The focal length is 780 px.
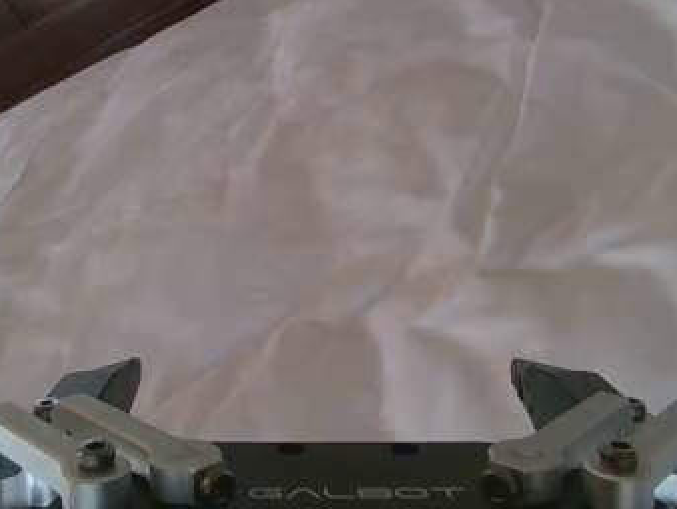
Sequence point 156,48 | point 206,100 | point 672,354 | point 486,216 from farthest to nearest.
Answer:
point 156,48 → point 206,100 → point 486,216 → point 672,354

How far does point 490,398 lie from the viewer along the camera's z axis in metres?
0.352

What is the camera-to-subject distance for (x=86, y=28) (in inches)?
115.03

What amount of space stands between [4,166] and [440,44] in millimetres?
717

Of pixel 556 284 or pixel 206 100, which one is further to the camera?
pixel 206 100

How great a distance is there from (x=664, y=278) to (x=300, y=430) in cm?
18.5

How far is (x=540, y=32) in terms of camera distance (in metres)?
0.640

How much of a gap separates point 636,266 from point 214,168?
44.5cm

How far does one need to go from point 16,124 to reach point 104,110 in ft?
1.076

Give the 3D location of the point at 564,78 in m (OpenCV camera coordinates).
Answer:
(0.162, -0.127, 0.566)

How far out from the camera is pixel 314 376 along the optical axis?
0.435 meters

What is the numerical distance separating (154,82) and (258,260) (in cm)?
62.3

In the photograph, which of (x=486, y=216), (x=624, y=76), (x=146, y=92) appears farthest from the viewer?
(x=146, y=92)

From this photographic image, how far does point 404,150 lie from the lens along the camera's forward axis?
58.8cm

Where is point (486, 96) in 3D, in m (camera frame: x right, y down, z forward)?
(0.112, -0.121, 0.597)

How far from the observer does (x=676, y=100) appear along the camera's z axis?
0.487m

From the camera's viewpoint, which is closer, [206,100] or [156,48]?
[206,100]

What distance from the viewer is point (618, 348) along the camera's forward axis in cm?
33.4

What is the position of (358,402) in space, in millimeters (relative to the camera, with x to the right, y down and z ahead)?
(9, 73, 399)

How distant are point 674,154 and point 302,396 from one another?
240 millimetres

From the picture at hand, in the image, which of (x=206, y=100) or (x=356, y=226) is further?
(x=206, y=100)

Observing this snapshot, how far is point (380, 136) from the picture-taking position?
62.2cm

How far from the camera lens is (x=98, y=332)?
1.876ft
